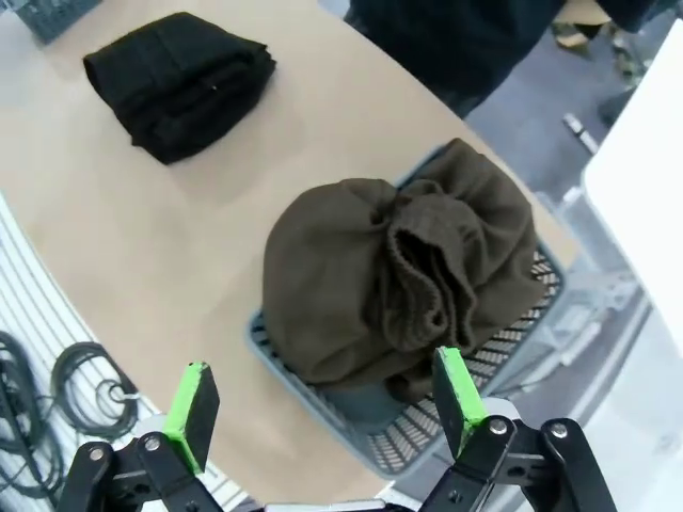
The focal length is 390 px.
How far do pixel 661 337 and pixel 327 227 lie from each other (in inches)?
72.60

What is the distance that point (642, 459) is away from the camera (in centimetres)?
95.4

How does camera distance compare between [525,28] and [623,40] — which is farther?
[623,40]

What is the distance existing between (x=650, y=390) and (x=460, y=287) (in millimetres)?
1533

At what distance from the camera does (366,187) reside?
0.349m

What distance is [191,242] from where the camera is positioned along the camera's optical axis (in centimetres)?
47.6

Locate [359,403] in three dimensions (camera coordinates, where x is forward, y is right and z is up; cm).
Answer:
(46.1, 2.3, -17.6)

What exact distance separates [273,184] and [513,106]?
1556 millimetres

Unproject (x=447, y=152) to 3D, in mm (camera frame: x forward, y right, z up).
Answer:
(375, 109, 112)

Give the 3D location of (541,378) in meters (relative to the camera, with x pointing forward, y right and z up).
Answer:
(1.452, 0.855, -0.495)

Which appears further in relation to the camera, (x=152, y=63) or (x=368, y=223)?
(x=152, y=63)

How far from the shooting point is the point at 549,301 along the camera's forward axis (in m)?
0.401

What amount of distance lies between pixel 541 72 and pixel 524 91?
0.736ft

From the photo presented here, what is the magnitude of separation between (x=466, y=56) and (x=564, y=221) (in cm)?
111.7

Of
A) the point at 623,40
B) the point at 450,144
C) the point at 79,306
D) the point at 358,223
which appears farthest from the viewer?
the point at 623,40

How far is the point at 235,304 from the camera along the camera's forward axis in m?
0.472

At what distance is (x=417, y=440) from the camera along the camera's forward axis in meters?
0.382

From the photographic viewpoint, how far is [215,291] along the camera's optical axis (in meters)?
0.471

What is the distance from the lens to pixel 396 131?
1.745 ft

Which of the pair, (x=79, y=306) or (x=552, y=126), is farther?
(x=552, y=126)

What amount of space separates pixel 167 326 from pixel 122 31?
0.505 metres

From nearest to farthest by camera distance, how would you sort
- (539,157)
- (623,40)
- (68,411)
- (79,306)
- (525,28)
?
(79,306), (525,28), (68,411), (539,157), (623,40)

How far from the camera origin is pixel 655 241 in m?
0.589
